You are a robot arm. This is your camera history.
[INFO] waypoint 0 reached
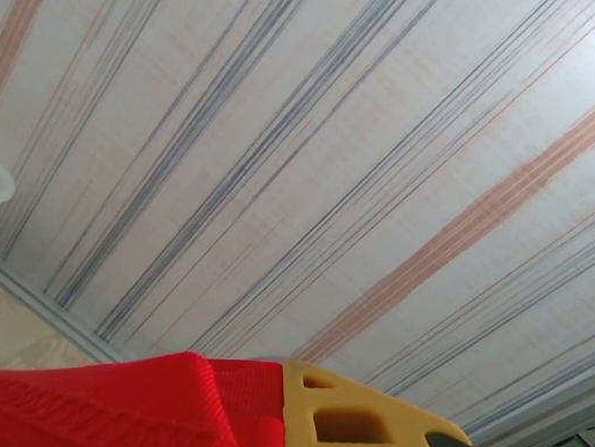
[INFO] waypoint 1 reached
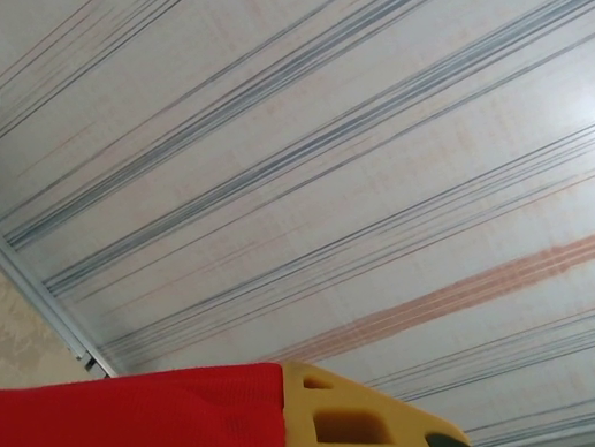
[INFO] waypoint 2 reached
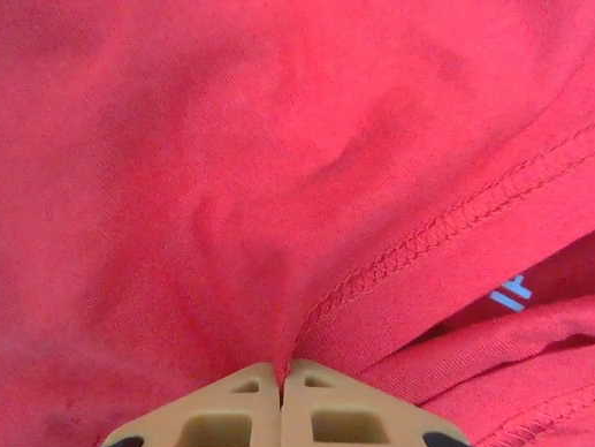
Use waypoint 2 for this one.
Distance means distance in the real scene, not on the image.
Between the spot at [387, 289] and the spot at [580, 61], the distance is seven centimetres.
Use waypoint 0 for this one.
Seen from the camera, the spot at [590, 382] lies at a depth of fifty-four centimetres.
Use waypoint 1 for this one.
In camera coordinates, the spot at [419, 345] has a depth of fifty-four centimetres.
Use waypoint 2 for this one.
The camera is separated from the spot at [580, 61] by ten centimetres.
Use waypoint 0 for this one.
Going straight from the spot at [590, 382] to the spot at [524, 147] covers thirty centimetres.
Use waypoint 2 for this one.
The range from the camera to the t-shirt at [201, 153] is ten centimetres.
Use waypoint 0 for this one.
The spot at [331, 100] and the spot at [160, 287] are thirty-three centimetres apart.
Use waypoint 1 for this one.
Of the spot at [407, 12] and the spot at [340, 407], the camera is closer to the spot at [340, 407].
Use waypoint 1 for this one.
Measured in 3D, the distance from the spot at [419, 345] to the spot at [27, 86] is fifty-two centimetres.
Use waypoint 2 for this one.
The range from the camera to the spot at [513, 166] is ten centimetres.
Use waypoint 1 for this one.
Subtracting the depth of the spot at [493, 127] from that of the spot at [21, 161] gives seven centimetres.
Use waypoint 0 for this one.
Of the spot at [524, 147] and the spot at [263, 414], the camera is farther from the spot at [524, 147].
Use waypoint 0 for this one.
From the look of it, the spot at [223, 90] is forty-eight centimetres from the camera.
